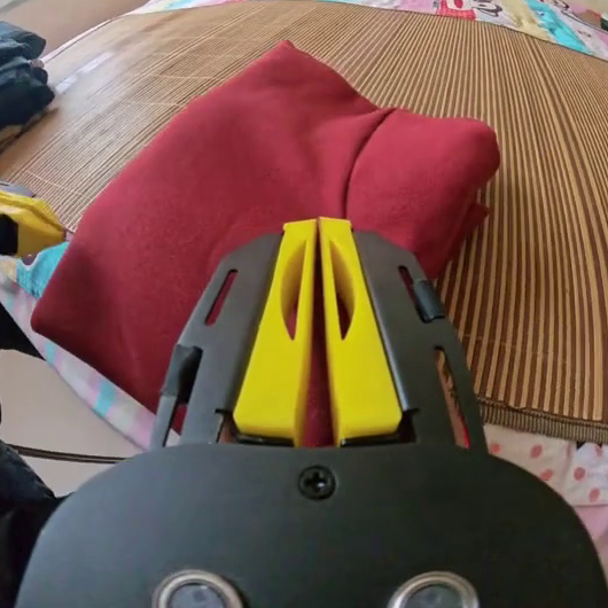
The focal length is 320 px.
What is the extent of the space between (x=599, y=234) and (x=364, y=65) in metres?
0.465

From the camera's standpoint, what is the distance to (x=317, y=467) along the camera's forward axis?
5.4 centimetres

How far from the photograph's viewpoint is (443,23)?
571mm

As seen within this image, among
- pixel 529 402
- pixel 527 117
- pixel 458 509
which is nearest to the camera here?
pixel 458 509

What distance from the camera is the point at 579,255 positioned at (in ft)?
0.814

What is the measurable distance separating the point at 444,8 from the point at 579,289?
106.8 cm

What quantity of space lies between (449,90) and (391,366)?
0.522 m

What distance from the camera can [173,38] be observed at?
0.633 m

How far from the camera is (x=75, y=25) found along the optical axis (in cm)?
115.1

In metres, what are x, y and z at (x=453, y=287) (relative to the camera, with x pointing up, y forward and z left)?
(0.010, 0.248, -0.124)

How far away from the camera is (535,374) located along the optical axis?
0.208 m

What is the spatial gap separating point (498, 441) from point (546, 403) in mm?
48

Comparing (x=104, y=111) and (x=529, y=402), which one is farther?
(x=104, y=111)

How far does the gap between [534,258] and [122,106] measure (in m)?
0.680

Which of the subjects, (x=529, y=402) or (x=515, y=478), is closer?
(x=515, y=478)

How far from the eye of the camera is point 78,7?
1.094 metres

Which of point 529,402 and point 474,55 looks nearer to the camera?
point 529,402

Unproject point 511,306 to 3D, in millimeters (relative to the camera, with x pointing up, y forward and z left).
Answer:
(-9, 234, -170)

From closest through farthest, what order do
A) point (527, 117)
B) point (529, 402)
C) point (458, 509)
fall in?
point (458, 509) → point (529, 402) → point (527, 117)

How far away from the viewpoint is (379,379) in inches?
2.84

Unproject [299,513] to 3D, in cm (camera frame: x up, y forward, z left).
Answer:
(-3.5, 4.8, 0.1)

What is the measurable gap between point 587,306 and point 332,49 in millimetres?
618

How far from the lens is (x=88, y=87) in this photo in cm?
54.4
